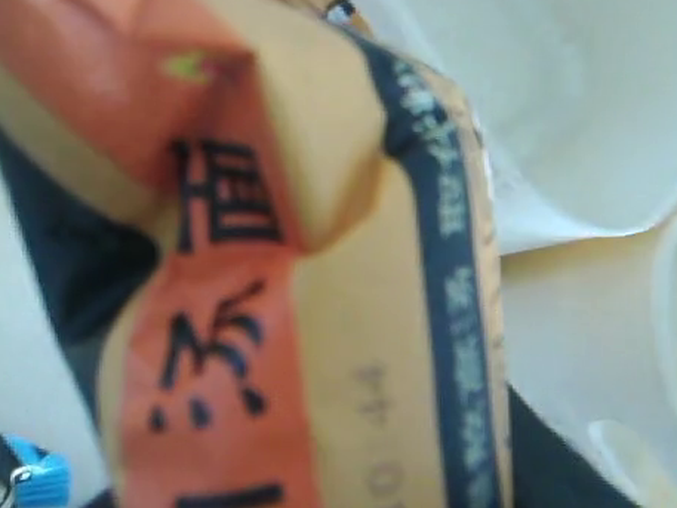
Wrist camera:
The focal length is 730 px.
The spot at pixel (585,108) is further than the spot at pixel (560,421) by how much? Use centimeters. No need to be exact. Say it as you would aloud. thirteen centimetres
Roughly how far is the spot at pixel (457,468) from the spot at pixel (560,421) in the actual scene? Use centimeters. No need to be exact. Say it as you would aloud. twenty-six centimetres
At what distance from the camera does the spot at pixel (665,197) appear? Use centimeters. No need to be exact. Say it as you would aloud. twenty-six centimetres
Would you say the spot at pixel (636,408) sits under 64 centimetres away from the camera? yes
The spot at pixel (3,456) is less than 20 centimetres from camera, true? no
Is the spot at pixel (457,468) further back in the scene than the spot at pixel (48,360)? no
